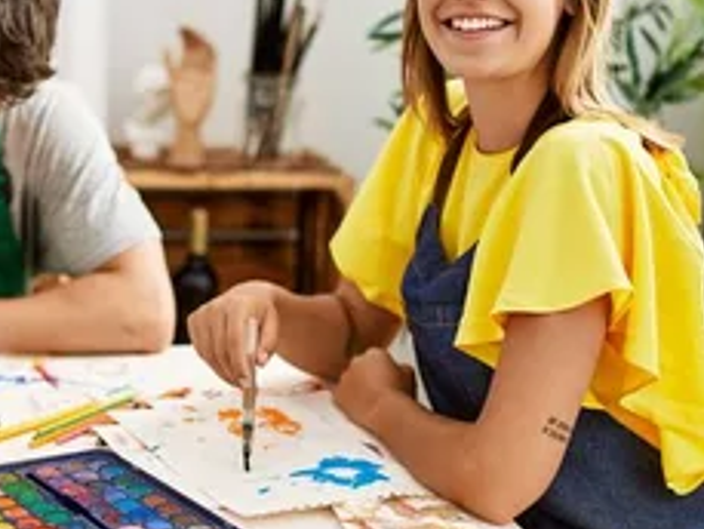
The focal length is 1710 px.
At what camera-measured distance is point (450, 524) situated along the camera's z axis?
1.53 metres

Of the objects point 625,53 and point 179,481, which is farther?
point 625,53

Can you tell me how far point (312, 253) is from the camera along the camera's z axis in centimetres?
328

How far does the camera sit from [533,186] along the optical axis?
1.59m

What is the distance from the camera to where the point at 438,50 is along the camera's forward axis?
1.74 metres

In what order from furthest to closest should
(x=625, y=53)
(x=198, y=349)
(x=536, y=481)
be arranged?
1. (x=625, y=53)
2. (x=198, y=349)
3. (x=536, y=481)

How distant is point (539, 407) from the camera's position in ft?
5.07

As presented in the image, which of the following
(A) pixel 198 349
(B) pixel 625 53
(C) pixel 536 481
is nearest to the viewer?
(C) pixel 536 481

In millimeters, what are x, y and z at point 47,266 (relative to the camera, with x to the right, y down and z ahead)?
(-403, 1, 2249)

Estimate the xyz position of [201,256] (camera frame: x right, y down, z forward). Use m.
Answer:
(-0.27, -0.01, 3.02)

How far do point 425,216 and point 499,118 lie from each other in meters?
0.14

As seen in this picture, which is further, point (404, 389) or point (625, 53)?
point (625, 53)

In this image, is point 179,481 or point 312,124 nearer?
point 179,481

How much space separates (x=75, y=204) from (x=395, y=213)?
46 cm

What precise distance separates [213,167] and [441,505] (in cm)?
169

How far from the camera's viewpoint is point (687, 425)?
1.64 meters

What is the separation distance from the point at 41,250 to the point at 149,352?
294 millimetres

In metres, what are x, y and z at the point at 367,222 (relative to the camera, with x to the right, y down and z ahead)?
(0.02, -0.05, 1.98)

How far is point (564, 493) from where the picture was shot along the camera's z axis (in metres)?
1.66

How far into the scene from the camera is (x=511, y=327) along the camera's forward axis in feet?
5.19

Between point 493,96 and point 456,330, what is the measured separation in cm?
25

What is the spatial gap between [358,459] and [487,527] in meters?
0.18

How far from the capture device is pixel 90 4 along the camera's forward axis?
3.16m
